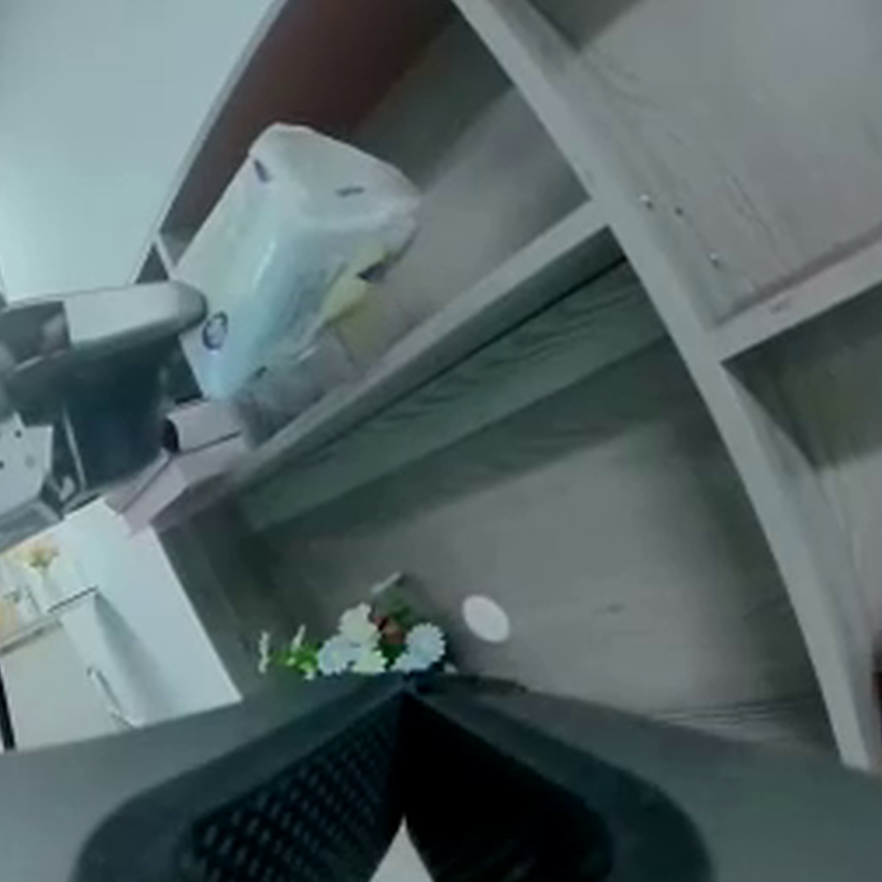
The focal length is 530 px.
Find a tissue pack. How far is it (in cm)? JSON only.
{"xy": [292, 257], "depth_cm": 23.8}
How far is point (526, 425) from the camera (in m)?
0.388
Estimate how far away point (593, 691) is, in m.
0.414
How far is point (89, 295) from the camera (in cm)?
24.5
